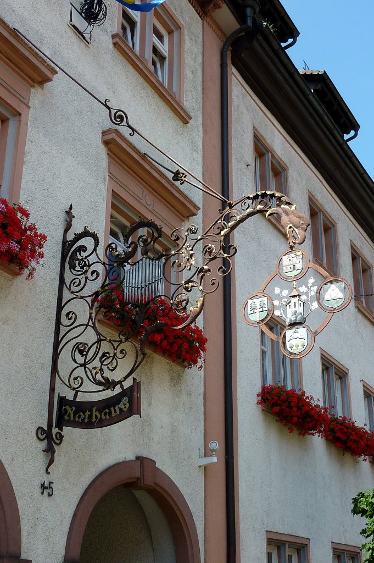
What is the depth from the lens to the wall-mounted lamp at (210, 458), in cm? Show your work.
Edges: (210, 441), (209, 465)
Physical size across the line of sight ≈ 27.3 cm
Size in pixels = √((210 − 209)² + (465 − 441)²) = 24 px
Focal length ≈ 790 px
Distance = focal length × physical size / size in pixels = 790 × 27.3 / 24 = 898.6 cm
